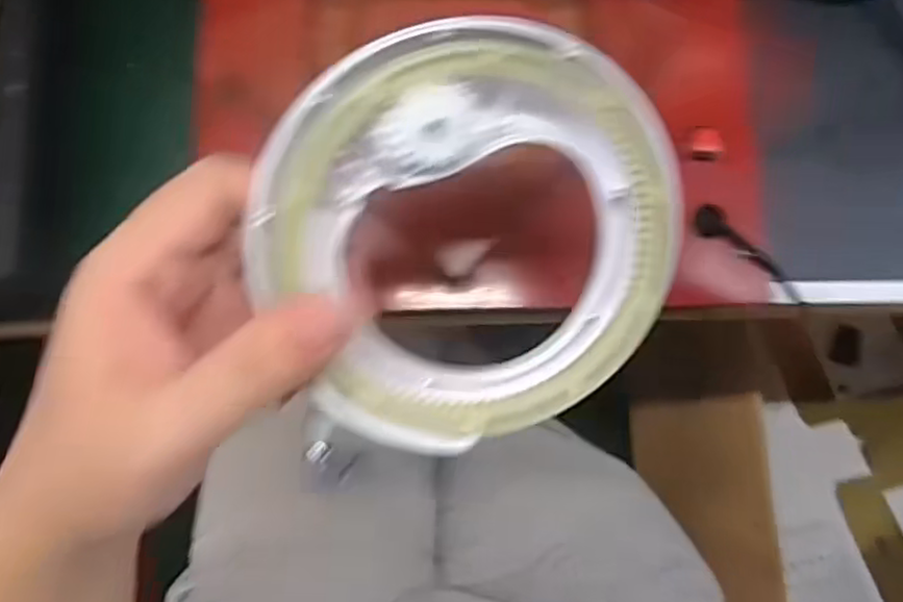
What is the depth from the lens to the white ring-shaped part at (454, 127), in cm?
22.5
